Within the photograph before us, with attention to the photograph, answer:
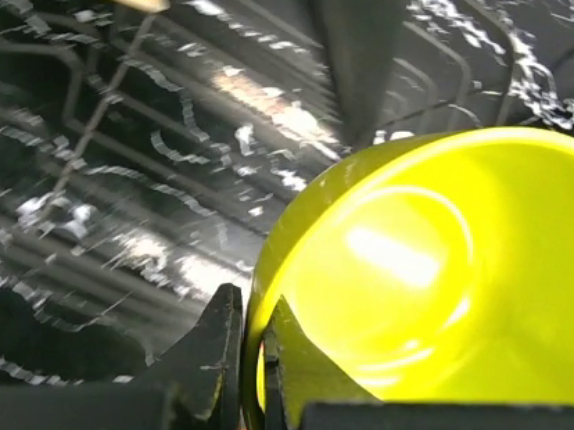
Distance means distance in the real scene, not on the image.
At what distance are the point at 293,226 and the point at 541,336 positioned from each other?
0.099 m

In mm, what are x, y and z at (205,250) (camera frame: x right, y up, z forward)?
(-55, -24, 365)

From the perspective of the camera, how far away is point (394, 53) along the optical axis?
0.671ft

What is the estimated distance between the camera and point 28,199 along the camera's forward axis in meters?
0.324

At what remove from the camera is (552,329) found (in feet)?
0.550

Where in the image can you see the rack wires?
(94, 115)

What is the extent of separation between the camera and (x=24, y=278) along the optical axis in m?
0.317

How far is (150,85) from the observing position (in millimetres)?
365

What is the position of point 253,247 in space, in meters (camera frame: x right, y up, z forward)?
(-0.024, -0.023, 0.380)

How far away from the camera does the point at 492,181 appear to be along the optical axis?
0.162 m

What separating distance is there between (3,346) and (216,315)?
0.250 metres

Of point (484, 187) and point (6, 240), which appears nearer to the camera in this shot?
point (484, 187)

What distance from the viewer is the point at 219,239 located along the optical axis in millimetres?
371

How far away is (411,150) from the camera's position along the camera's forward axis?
0.368 ft

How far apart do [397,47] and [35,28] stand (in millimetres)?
248

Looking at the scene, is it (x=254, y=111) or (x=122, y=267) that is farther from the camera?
(x=254, y=111)

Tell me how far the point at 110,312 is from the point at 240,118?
0.530 feet

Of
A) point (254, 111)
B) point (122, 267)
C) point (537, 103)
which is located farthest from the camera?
point (537, 103)
